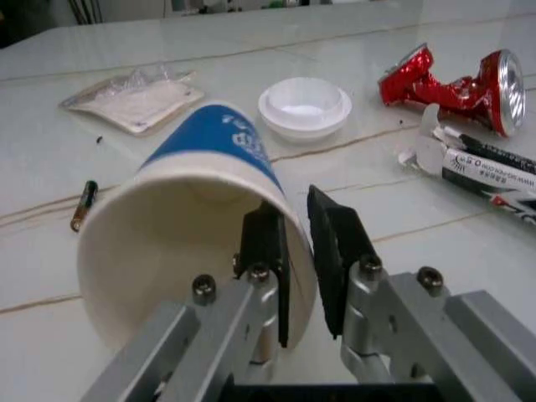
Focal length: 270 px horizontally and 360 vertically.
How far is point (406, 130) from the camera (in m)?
0.247
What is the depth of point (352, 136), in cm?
24.9
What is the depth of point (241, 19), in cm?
62.4
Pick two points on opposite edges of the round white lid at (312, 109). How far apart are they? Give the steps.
Physical size ≈ 8.8 cm
Edges: (258, 109), (351, 109)
Size in pixels = 351 - 258 = 93 px
